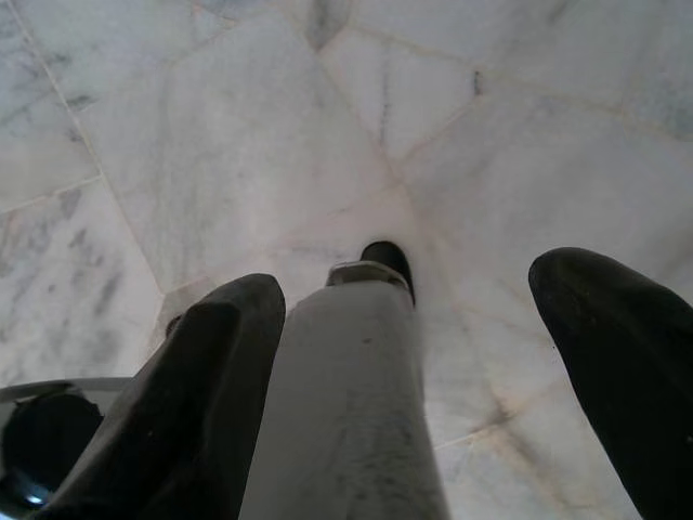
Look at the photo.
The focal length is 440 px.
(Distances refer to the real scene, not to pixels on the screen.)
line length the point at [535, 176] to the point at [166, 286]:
563mm.
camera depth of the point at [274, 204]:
649mm.
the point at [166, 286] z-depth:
685mm.
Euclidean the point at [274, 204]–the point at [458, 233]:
268mm.
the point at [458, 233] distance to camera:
594mm.
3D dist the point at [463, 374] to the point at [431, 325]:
82mm.
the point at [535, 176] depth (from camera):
574mm.
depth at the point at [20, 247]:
718mm.
